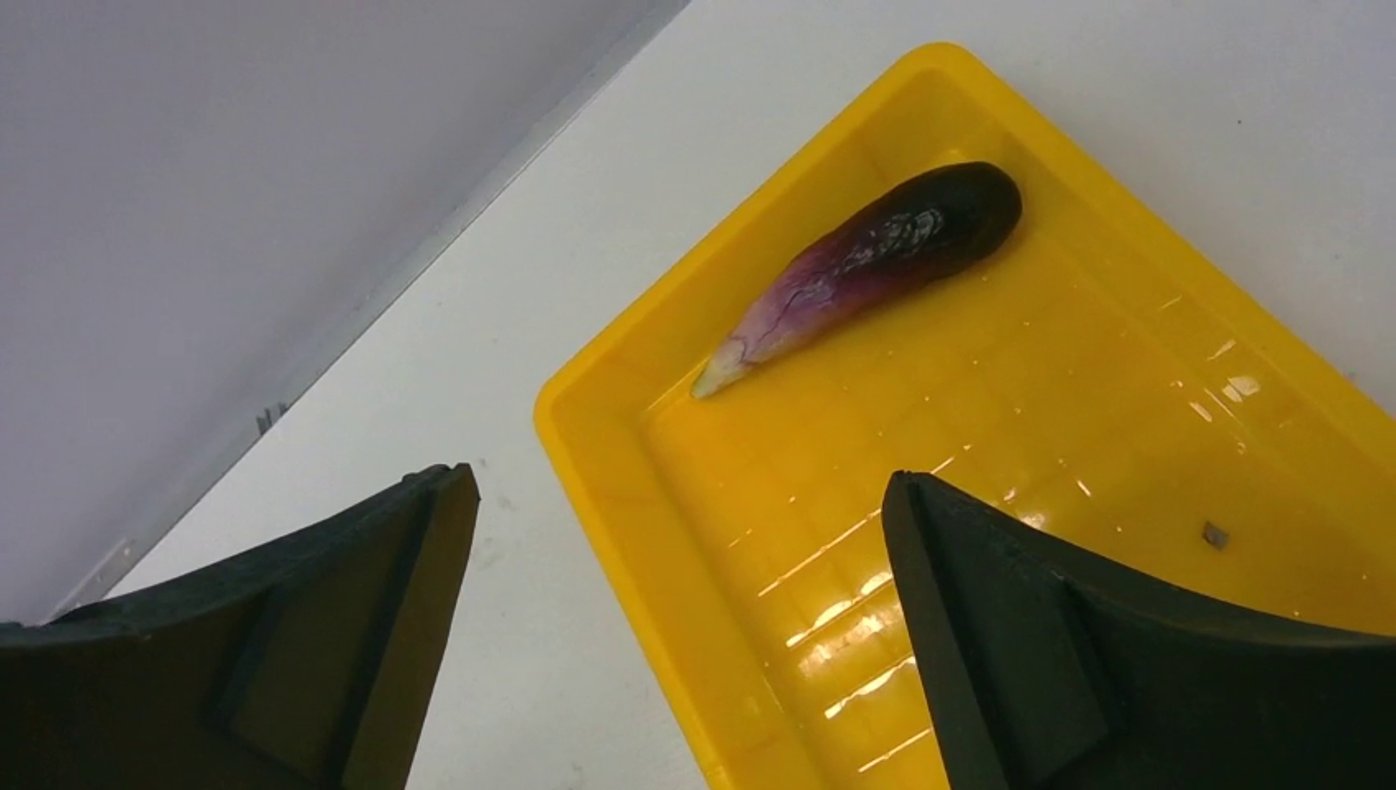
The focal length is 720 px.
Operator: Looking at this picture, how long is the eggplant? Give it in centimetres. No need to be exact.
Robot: 13
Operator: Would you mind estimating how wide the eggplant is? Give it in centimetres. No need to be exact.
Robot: 4
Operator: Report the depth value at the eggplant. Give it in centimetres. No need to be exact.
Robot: 29
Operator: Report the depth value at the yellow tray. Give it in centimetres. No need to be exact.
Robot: 29
